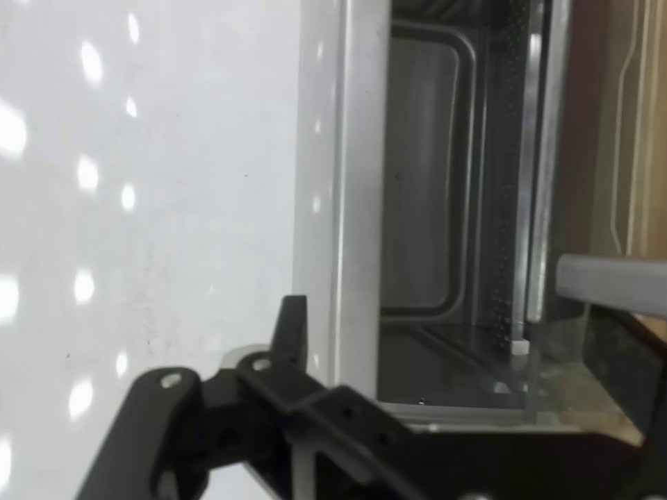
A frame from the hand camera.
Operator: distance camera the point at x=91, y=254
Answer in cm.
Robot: Close to 67.0 centimetres.
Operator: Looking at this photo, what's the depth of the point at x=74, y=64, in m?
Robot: It's about 0.670 metres away.
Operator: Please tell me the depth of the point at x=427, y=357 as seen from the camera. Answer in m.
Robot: That's 0.379 metres.
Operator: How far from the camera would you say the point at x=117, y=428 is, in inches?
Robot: Close to 3.7 inches.
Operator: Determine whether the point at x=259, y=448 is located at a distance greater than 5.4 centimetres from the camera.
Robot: Yes
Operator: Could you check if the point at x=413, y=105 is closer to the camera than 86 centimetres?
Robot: Yes
